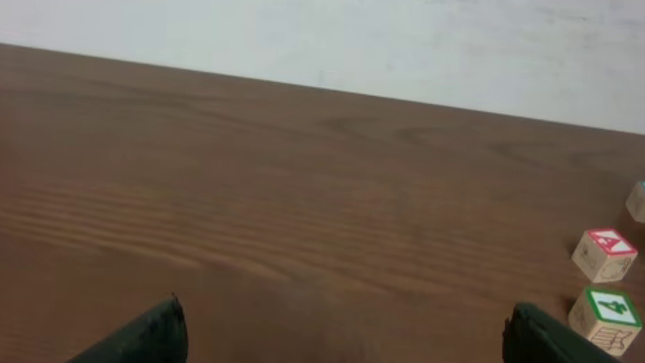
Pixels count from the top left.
Along the camera's viewing axis, how much farther is the surface at 260,85 than the surface at 455,143? Tell me briefly. -> Approximately 87 mm.
Along the camera's viewing axis, how much farther is the surface at 162,76 than the surface at 308,255? Tell me briefly. -> Approximately 247 mm.
Along the camera's viewing axis, how much farther is the surface at 337,200 than the surface at 17,277? Tell me briefly. -> Approximately 99 mm.
Tell me the distance from the viewpoint to the surface at 380,304. Tell me briefly. -> It's roughly 315 mm from the lens.
Using depth, how far is the surface at 17,277 from the surface at 455,143? Tell me briefly. -> Around 427 mm, point to point.
